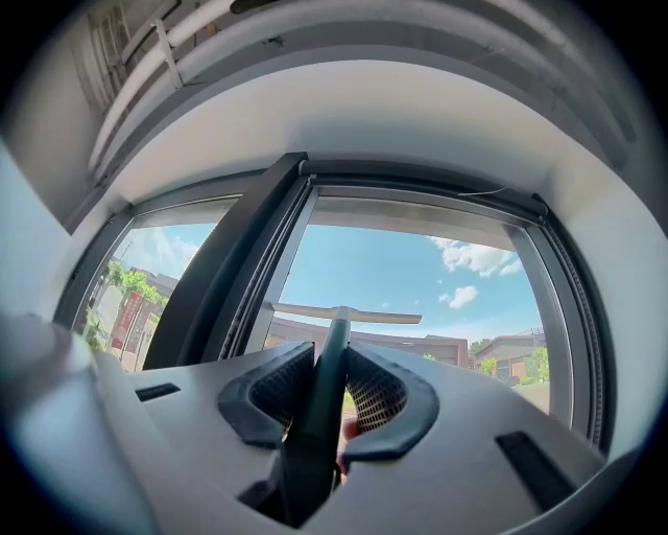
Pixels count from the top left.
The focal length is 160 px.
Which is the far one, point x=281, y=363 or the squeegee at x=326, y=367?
The squeegee at x=326, y=367.
